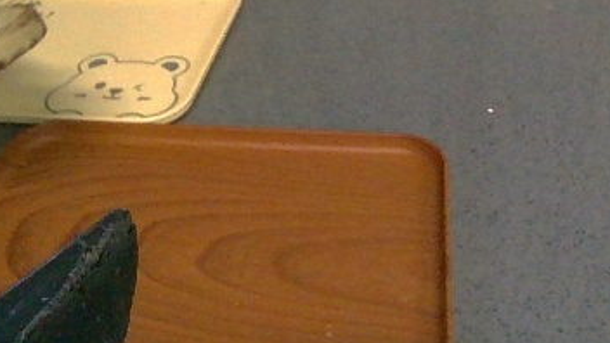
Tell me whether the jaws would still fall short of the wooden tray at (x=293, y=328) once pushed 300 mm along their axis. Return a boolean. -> False
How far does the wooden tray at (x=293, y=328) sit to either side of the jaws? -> Left: 47 mm
